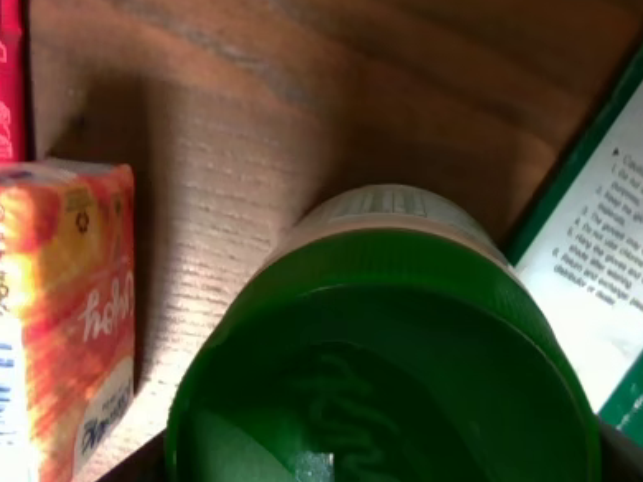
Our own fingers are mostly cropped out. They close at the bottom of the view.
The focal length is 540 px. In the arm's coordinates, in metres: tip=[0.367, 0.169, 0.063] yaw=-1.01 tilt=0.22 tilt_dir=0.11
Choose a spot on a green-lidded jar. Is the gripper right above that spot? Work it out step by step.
Green-lidded jar: pixel (383, 431)
Going straight down, the gripper lands at: (368, 466)
Gap right in the picture: about 0.001 m
Gap up in the picture: about 0.015 m
Picture right, in the arm's axes = (cos(yaw), sin(yaw)) = (cos(-1.01), sin(-1.01)) = (0.532, -0.847)
Picture up, in the arm's axes = (-sin(yaw), cos(yaw)) = (0.847, 0.532)
Move = gap right * picture right + gap up * picture up = 0.001 * (0.532, -0.847) + 0.015 * (0.847, 0.532) = (0.013, 0.007) m
New position = tip + move = (0.367, 0.169) + (0.013, 0.007) = (0.380, 0.176) m
Distance to move = sqrt(0.013^2 + 0.007^2) = 0.015 m
Lined up (within 0.02 m)? 0.015 < 0.02, so yes
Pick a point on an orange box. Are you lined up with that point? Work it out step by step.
Orange box: pixel (17, 245)
Going straight down, the gripper lands at: (368, 466)
Gap right in the picture: about -0.065 m
Gap up in the picture: about 0.037 m
Picture right, in the arm's axes = (cos(yaw), sin(yaw)) = (cos(-1.01), sin(-1.01)) = (0.532, -0.847)
Picture up, in the arm's axes = (-sin(yaw), cos(yaw)) = (0.847, 0.532)
Move = gap right * picture right + gap up * picture up = -0.065 * (0.532, -0.847) + 0.037 * (0.847, 0.532) = (-0.003, 0.075) m
New position = tip + move = (0.367, 0.169) + (-0.003, 0.075) = (0.364, 0.244) m
Distance to move = sqrt((-0.003)^2 + 0.075^2) = 0.075 m
Lined up (within 0.02 m)? 0.075 >= 0.02, so no
